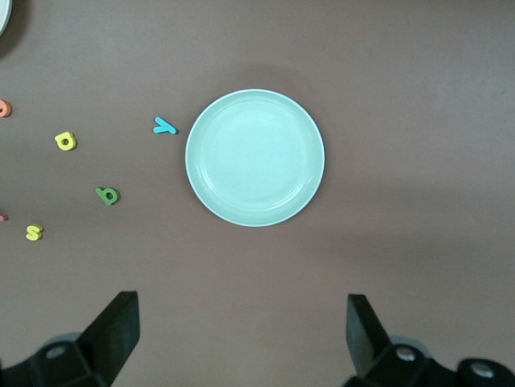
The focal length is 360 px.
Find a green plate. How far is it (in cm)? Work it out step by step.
Location: (253, 157)
Opposite edges: (184, 158), (325, 158)
Size in pixels = 325 − 184 = 141 px
Actual size ≈ 20.1 cm
Distance from the camera = focal length × actual size ÷ size in pixels = 360 × 20.1 ÷ 141 = 51.3 cm
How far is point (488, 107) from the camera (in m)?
0.512
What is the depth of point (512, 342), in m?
0.581
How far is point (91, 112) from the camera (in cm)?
52.5
